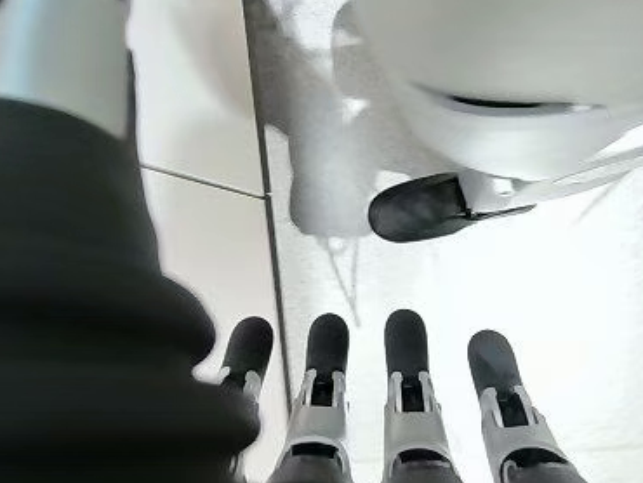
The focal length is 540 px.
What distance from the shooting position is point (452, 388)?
56.6cm

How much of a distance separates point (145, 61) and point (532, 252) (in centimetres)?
40.6

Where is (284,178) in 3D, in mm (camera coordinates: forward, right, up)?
(608, -40, 71)

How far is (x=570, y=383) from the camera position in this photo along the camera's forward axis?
548 mm

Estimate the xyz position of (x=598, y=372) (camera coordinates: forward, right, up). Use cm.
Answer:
(54.4, 27.8, -13.1)

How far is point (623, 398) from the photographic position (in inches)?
21.28

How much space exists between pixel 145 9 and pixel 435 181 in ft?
0.995

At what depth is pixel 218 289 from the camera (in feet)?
1.493

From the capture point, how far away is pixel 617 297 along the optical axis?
54.4 centimetres

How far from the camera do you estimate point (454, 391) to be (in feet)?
1.857

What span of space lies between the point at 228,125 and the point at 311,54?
0.167 m

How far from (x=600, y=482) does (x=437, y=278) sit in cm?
24.9

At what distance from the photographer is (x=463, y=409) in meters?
0.564

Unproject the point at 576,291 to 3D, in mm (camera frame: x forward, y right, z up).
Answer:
(550, 260, -50)

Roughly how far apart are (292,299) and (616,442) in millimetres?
352

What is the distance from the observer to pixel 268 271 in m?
0.553

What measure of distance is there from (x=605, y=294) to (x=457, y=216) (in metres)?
0.171

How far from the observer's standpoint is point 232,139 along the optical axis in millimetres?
507
